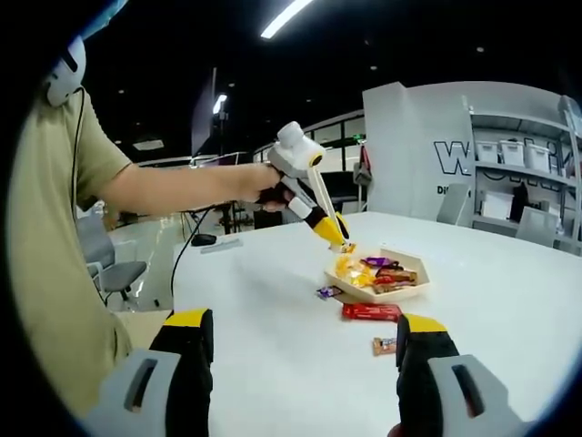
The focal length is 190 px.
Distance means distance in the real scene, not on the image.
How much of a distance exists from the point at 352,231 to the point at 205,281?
0.571m

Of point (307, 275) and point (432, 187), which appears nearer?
point (307, 275)

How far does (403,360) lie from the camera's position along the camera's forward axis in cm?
6.4

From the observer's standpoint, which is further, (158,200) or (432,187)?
(432,187)

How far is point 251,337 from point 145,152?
20.141ft

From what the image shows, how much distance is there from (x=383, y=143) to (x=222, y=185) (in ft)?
9.196

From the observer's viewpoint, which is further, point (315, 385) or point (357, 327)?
point (357, 327)

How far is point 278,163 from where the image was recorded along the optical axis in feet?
0.920

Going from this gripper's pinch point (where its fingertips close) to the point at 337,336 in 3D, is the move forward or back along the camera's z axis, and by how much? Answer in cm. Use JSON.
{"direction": "forward", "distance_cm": 9.0}

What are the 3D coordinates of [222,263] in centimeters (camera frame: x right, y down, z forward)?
(-20.6, 9.6, 46.5)

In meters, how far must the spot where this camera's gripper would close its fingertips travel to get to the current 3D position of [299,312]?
0.166

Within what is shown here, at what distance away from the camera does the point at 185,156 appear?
4.661 metres

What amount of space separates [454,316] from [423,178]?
2.571 metres

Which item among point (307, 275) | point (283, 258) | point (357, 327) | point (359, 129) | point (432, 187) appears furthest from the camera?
point (359, 129)

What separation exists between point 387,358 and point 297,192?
0.254 m

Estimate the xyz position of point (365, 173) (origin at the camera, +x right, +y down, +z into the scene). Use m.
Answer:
(0.914, -0.762, 2.561)

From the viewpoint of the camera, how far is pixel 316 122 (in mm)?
3971

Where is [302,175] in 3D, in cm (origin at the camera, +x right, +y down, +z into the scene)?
(0.2, -8.3, 30.2)

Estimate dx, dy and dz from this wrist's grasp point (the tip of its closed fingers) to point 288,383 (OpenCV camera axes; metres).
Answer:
(-0.024, 0.106, 0.020)

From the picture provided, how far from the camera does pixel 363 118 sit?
3172mm

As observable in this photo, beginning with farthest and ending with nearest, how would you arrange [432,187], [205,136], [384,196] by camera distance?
1. [384,196]
2. [432,187]
3. [205,136]

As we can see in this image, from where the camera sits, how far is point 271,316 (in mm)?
267

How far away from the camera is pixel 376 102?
7.812 feet

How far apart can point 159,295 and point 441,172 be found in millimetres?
3584

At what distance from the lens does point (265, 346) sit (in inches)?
8.02

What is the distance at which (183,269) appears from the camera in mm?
419

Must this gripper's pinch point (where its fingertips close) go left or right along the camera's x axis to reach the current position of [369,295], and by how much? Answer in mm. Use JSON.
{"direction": "right", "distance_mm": 90}
